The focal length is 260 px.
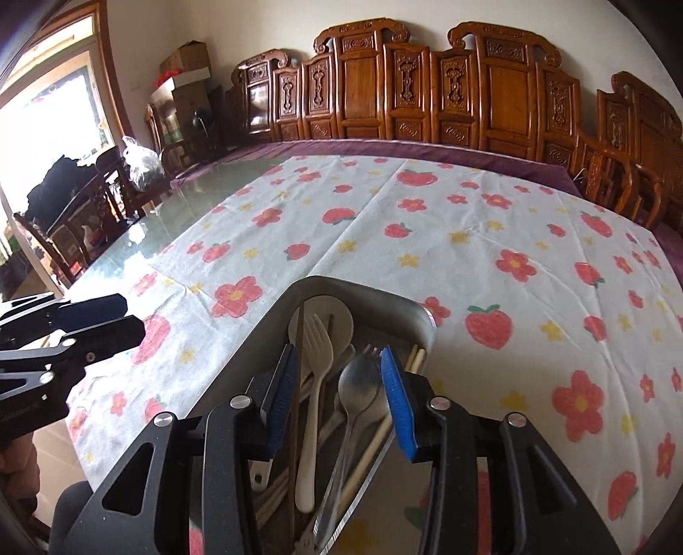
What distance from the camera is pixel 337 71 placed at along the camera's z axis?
100.6cm

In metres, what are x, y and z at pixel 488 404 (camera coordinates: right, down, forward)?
(0.116, 0.091, 0.168)

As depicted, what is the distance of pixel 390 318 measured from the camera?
20.8 centimetres

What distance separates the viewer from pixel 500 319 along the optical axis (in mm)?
220

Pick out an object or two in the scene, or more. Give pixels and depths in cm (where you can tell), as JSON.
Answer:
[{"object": "pale spoon", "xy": [340, 318], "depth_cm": 22.2}, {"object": "metal tray", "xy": [363, 290], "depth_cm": 20.5}, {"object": "dark chopstick", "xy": [299, 340]}, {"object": "steel spoon", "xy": [361, 384], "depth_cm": 18.0}]

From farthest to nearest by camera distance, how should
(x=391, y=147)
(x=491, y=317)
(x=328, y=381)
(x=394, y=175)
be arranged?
(x=391, y=147) → (x=394, y=175) → (x=491, y=317) → (x=328, y=381)

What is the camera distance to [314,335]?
0.211 meters

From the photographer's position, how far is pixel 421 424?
69mm

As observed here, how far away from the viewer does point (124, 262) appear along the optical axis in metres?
0.437

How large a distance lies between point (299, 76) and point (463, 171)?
4.056 ft

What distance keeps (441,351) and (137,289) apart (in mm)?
456

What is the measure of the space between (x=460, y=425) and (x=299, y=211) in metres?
0.410

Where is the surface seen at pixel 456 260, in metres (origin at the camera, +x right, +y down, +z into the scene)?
(0.137, -0.033, 0.286)

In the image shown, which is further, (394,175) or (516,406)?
(394,175)

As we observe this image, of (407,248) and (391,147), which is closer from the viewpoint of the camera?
(407,248)

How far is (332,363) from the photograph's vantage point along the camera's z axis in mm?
203

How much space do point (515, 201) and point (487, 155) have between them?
0.656 m

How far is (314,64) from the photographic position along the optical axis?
1.029 metres
